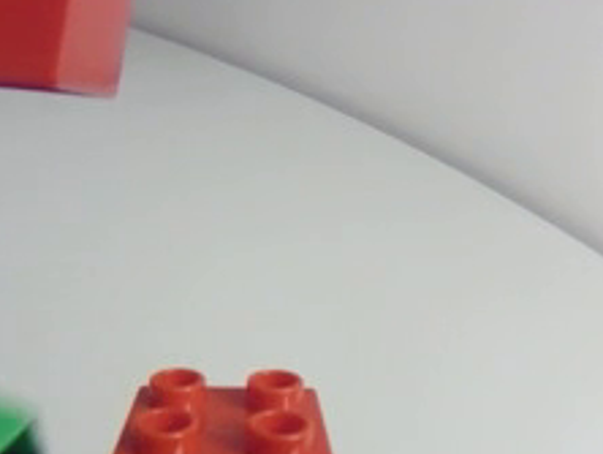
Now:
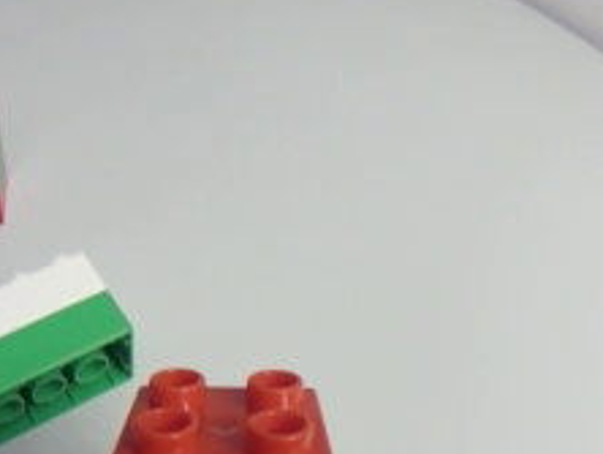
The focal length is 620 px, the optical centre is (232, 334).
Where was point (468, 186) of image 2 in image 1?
[326, 344]
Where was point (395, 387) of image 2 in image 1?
out of view
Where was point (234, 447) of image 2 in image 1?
on the gripper
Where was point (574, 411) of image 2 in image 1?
out of view
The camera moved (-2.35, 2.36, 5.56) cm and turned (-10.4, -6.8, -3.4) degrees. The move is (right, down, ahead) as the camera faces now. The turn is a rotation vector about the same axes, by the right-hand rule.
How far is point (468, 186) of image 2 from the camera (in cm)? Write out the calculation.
Match in image 1: (326, 344)
Lens distortion: too large to triangulate
Estimated depth ≈ 31.7 cm
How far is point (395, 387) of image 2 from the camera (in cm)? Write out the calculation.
Match in image 1: out of view, so can't triangulate
Estimated depth ≈ 23.7 cm
